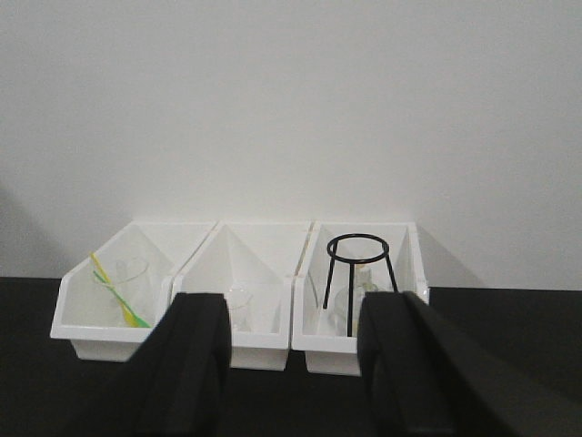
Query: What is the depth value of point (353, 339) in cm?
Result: That's 51.2 centimetres.
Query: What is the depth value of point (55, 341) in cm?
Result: That's 66.0 centimetres.
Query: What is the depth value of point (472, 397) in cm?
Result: That's 6.9 centimetres.
